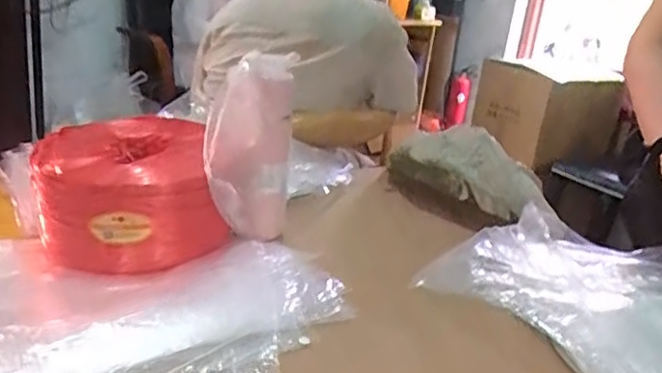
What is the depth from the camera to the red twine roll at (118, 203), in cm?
79.6
